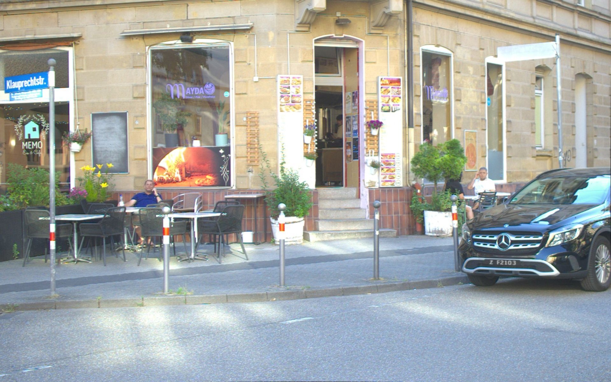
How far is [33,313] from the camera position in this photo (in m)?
12.8

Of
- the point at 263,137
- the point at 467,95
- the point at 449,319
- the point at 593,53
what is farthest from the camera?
the point at 593,53

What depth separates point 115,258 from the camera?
17.9m

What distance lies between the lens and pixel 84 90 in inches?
846

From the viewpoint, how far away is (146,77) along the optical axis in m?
21.1

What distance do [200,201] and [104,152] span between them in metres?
2.35

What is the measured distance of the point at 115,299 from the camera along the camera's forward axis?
13.1 metres

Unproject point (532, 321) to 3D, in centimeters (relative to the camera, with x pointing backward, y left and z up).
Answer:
(-1097, -230, -134)

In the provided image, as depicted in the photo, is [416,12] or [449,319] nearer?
[449,319]

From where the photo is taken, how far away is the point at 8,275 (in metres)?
15.9

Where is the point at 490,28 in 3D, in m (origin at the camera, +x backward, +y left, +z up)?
(-24.06, -4.13, 3.49)

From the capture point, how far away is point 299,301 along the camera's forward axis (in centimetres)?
1337

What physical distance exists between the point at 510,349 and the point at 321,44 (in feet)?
39.8

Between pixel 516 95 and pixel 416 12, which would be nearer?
pixel 416 12

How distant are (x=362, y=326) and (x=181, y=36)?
36.8 feet

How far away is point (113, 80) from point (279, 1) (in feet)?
12.1

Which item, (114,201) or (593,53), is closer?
(114,201)

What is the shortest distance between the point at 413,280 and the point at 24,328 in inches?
209

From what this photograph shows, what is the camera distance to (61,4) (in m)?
21.4

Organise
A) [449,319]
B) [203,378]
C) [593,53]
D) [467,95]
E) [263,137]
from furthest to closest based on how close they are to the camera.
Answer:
[593,53] > [467,95] > [263,137] > [449,319] > [203,378]

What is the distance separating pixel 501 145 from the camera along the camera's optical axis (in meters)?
25.5

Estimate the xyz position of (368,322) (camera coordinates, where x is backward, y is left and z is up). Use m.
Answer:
(-11.07, -0.67, -1.36)

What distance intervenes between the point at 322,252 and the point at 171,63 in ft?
21.8
